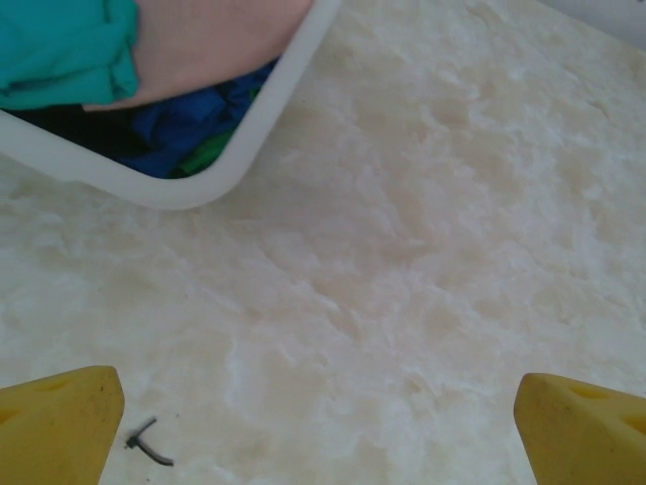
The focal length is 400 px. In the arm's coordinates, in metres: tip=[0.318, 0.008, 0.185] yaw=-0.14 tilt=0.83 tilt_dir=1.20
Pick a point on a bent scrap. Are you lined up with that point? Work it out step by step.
Bent scrap: at (131, 442)
Where the gripper would land, going straight down: (250, 390)
Error right in the picture ≈ -0.067 m
Error up in the picture ≈ -0.030 m
Picture right, in the arm's axes = (cos(yaw), sin(yaw)) = (cos(-0.14), sin(-0.14)) = (0.990, -0.140)
Picture up, in the arm's axes = (-sin(yaw), cos(yaw)) = (0.140, 0.990)
Move = error right × picture right + error up × picture up = -0.067 × (0.990, -0.140) + (-0.030) × (0.140, 0.990) = (-0.071, -0.020) m
New position = tip + move = (0.318, 0.008) + (-0.071, -0.020) = (0.247, -0.012) m
Length of the move = √((-0.071)² + (-0.020)²) = 0.074 m
Lined up (within 0.02 m)? 0.074 ≥ 0.02, so no
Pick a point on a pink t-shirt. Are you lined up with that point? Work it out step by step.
Pink t-shirt: at (217, 40)
Where the gripper would land, going straight down: (250, 390)
Error right in the picture ≈ -0.039 m
Error up in the picture ≈ 0.186 m
Picture right, in the arm's axes = (cos(yaw), sin(yaw)) = (cos(-0.14), sin(-0.14)) = (0.990, -0.140)
Picture up, in the arm's axes = (-sin(yaw), cos(yaw)) = (0.140, 0.990)
Move = error right × picture right + error up × picture up = -0.039 × (0.990, -0.140) + 0.186 × (0.140, 0.990) = (-0.013, 0.190) m
New position = tip + move = (0.318, 0.008) + (-0.013, 0.190) = (0.305, 0.198) m
Length of the move = √((-0.013)² + 0.190²) = 0.190 m
Lined up (within 0.02 m)? 0.190 ≥ 0.02, so no
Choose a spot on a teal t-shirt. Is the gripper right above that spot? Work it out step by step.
Teal t-shirt: at (61, 52)
Where the gripper would land, going straight down: (250, 390)
Error right in the picture ≈ -0.110 m
Error up in the picture ≈ 0.153 m
Picture right, in the arm's axes = (cos(yaw), sin(yaw)) = (cos(-0.14), sin(-0.14)) = (0.990, -0.140)
Picture up, in the arm's axes = (-sin(yaw), cos(yaw)) = (0.140, 0.990)
Move = error right × picture right + error up × picture up = -0.110 × (0.990, -0.140) + 0.153 × (0.140, 0.990) = (-0.087, 0.167) m
New position = tip + move = (0.318, 0.008) + (-0.087, 0.167) = (0.231, 0.175) m
Length of the move = √((-0.087)² + 0.167²) = 0.188 m
Lined up (within 0.02 m)? 0.188 ≥ 0.02, so no
